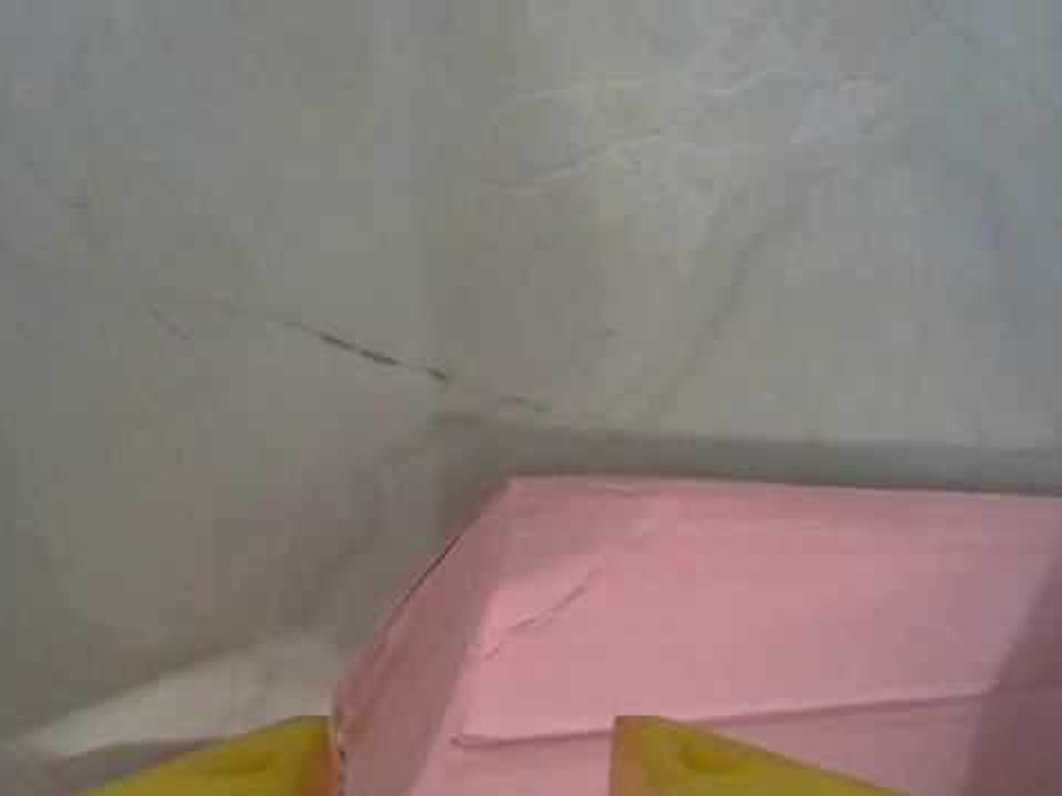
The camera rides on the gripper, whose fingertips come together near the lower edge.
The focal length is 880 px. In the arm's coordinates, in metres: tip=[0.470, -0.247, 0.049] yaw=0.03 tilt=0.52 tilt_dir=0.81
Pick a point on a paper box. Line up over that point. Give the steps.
Paper box: at (980, 654)
Going straight down, the gripper lands at: (406, 688)
Gap right in the image ≈ 0.106 m
Gap up in the image ≈ -0.011 m (measured parallel to the ground, though from here the point appears above the landing spot)
Image right, in the arm's axes = (cos(yaw), sin(yaw)) = (cos(0.03), sin(0.03)) = (1.000, 0.030)
Image up, in the arm's axes = (-sin(yaw), cos(yaw)) = (-0.030, 1.000)
Move = gap right × image right + gap up × image up = 0.106 × (1.000, 0.030) + (-0.011) × (-0.030, 1.000) = (0.106, -0.008) m
New position = tip + move = (0.470, -0.247) + (0.106, -0.008) = (0.576, -0.255) m
Distance to move = √(0.106² + (-0.008)²) = 0.106 m
Lined up to begin with (within 0.02 m)? 0.106 ≥ 0.02, so no
